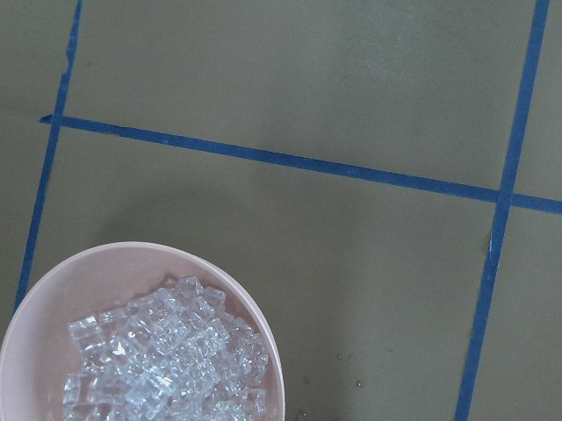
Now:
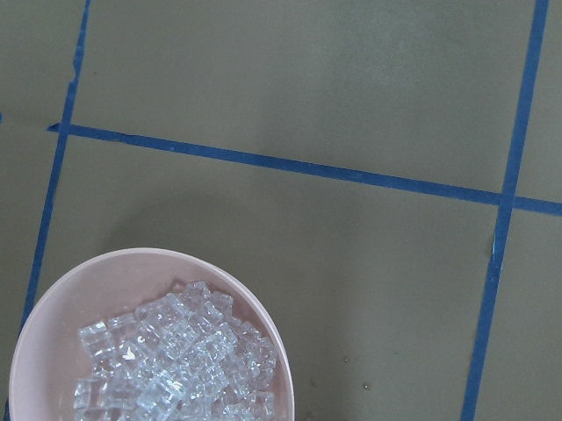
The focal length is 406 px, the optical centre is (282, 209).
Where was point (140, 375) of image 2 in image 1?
[130, 371]
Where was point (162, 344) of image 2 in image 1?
[152, 339]
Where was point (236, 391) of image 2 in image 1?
[227, 388]
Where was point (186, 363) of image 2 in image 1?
[177, 359]
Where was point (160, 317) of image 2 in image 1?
[151, 312]
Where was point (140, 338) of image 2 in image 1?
[131, 333]
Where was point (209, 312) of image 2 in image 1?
[201, 308]
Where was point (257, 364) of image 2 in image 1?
[249, 361]
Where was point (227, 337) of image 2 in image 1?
[219, 333]
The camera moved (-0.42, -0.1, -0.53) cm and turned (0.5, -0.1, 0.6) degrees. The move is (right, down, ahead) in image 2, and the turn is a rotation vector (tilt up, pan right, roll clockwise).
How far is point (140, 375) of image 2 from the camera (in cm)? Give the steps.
In image 1: (130, 371)
Lens distortion: small
With the camera's turn undone = (130, 371) rotated by (-0.5, 0.1, -0.6) degrees = (132, 377)
Disparity in x = 132 − 140 = -8 px, too small to triangulate
Estimated depth ≈ 31.1 cm
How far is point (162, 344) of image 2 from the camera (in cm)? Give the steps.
In image 1: (152, 339)
Lens distortion: small
With the camera's turn undone = (152, 339) rotated by (-0.5, 0.1, -0.6) degrees = (154, 344)
Disparity in x = 154 − 162 = -8 px, too small to triangulate
Estimated depth ≈ 31.3 cm
